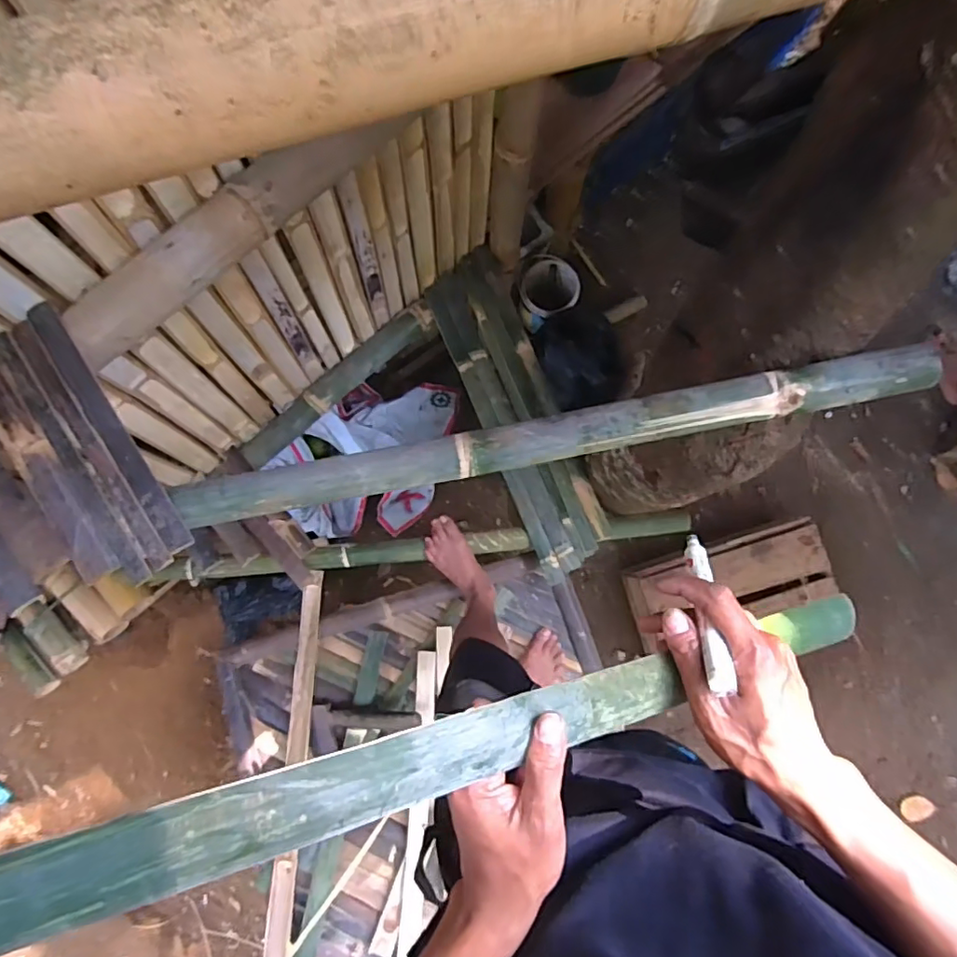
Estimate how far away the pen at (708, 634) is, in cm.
39.1
